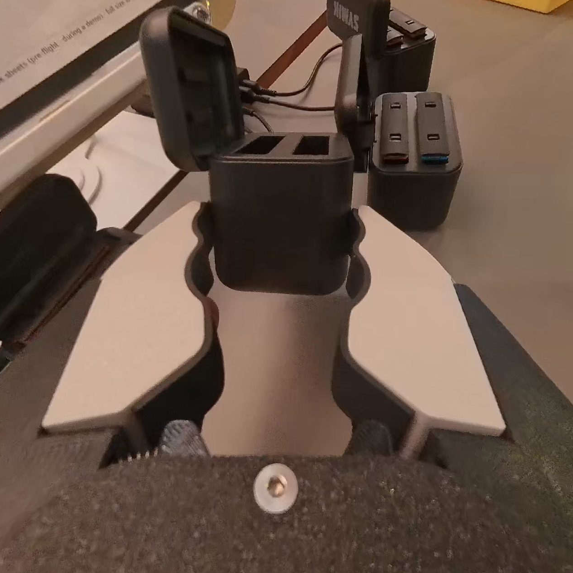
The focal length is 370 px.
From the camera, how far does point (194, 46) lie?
0.347ft

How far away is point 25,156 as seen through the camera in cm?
14.1

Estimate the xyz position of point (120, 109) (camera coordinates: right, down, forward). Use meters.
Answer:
(-0.089, -0.095, 0.182)

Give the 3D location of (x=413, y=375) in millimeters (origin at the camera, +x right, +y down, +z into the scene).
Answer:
(24, 16, 72)

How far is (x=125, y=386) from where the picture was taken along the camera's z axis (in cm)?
6.8

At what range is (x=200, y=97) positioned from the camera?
11.1 centimetres

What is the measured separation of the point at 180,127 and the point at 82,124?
8.3cm

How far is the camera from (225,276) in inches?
5.07

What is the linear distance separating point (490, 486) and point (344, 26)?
0.302 m

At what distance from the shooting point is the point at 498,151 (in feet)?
0.819

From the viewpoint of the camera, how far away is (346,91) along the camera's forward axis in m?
0.163

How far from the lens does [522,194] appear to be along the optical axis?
0.228m

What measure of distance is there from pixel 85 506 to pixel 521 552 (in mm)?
54

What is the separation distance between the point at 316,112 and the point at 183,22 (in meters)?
0.222

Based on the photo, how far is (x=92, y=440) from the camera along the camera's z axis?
0.202 feet

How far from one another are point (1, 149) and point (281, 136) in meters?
0.112

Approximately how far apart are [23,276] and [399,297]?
0.167 m

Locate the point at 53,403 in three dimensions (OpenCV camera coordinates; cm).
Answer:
(-4.0, 1.9, 6.6)
